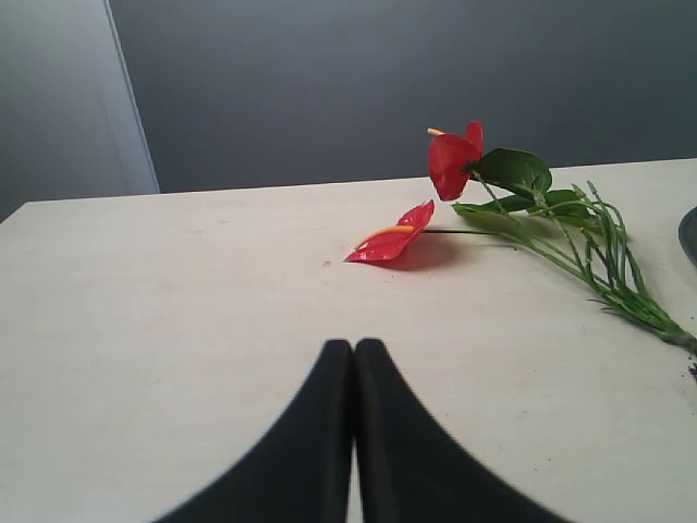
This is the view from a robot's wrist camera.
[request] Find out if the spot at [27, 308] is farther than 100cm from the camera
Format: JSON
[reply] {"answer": false}
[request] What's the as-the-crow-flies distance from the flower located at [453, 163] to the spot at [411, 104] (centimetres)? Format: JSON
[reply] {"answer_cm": 54.5}
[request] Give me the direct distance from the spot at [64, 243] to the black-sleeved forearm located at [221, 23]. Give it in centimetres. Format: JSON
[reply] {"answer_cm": null}
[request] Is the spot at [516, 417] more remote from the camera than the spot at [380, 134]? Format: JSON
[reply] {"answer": false}
